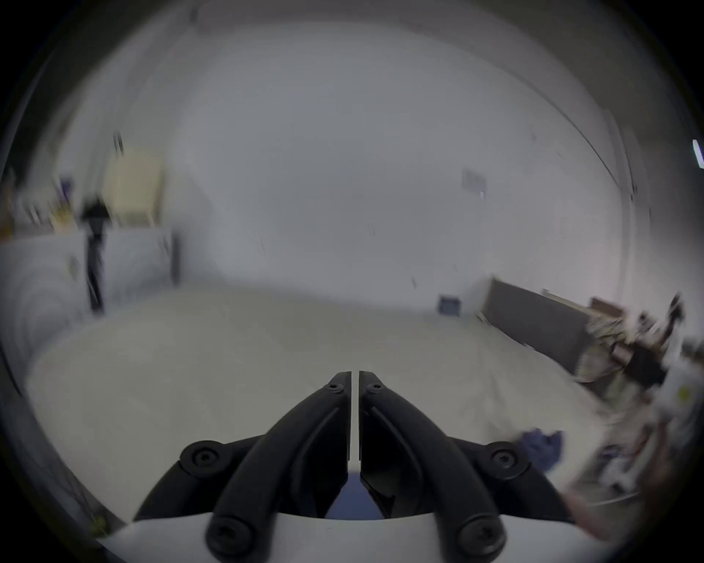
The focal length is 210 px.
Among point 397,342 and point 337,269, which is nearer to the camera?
point 397,342

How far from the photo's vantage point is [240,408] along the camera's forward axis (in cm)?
34.1

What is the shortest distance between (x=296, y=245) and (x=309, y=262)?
0.130 m

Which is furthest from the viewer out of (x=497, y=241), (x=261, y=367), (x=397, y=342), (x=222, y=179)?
(x=497, y=241)

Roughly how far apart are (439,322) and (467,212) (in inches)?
30.54

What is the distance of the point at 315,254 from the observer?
1217 millimetres

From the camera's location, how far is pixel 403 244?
1251 millimetres

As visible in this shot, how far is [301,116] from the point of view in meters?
1.058

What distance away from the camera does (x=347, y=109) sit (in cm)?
107.3

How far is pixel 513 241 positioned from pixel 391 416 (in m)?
1.810

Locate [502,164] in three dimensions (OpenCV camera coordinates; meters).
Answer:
(1.194, -0.931, 1.199)

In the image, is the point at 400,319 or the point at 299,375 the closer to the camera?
the point at 299,375

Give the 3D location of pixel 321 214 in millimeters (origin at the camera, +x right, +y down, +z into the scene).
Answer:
(-181, -396, 1180)

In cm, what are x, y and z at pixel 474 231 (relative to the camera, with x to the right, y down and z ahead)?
(85.5, -35.4, 127.2)

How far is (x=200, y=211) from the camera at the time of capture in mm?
1101

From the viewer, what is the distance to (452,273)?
131.4 centimetres

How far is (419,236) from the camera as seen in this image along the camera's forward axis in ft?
4.101

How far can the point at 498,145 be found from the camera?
1.169 meters

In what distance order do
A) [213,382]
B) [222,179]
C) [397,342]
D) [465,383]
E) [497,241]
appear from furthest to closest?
[497,241], [222,179], [397,342], [465,383], [213,382]

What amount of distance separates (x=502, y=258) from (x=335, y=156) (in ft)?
4.602

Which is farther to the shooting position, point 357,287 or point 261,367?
point 357,287

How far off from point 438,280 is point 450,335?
0.441 meters

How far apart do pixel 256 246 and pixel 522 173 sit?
7.030 ft
